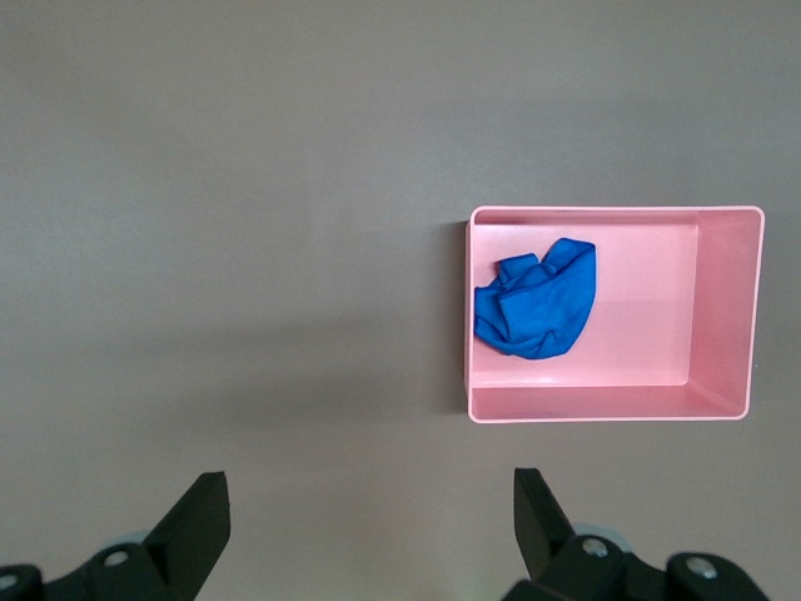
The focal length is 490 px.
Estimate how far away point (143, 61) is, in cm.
58.8
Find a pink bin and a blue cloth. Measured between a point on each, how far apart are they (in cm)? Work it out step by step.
Pink bin: pixel (727, 312), depth ≈ 57.2 cm
Blue cloth: pixel (538, 302), depth ≈ 59.0 cm
Offset in the image plane ≈ 22.2 cm
Depth offset = 59.0 - 57.2 = 1.8 cm
Straight-line distance = sqrt(offset in the image plane^2 + depth offset^2) = sqrt(22.2^2 + 1.8^2) = 22.3 cm
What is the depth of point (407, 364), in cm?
64.0
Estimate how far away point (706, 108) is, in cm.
60.0
